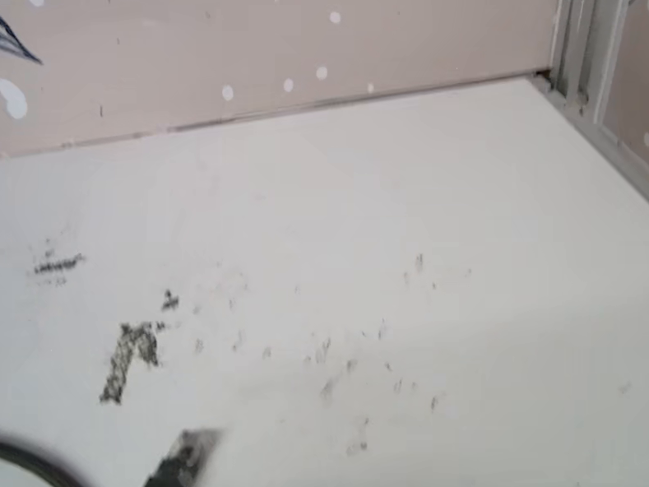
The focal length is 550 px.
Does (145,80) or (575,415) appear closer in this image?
(575,415)

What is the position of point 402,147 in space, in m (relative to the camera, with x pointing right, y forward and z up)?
(0.054, 0.382, 0.059)

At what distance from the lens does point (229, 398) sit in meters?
0.234

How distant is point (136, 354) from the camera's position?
0.261m

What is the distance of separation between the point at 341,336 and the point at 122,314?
113mm

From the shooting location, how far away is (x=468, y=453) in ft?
0.657

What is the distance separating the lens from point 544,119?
15.38 inches

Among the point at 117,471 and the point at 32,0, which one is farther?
the point at 32,0

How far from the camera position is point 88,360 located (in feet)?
0.854

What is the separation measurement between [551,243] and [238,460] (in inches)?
7.50

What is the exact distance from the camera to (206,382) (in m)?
0.242

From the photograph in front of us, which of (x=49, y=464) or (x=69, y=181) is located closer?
(x=49, y=464)

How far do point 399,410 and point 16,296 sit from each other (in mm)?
214

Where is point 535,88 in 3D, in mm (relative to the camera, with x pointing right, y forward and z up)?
(163, 431, 109)

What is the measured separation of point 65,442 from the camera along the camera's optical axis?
0.225 m

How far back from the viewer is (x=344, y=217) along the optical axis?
0.328 m

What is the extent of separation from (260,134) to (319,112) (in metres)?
0.050

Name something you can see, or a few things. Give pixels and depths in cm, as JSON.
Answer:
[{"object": "black plug", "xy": [175, 480], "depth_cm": 20.2}]
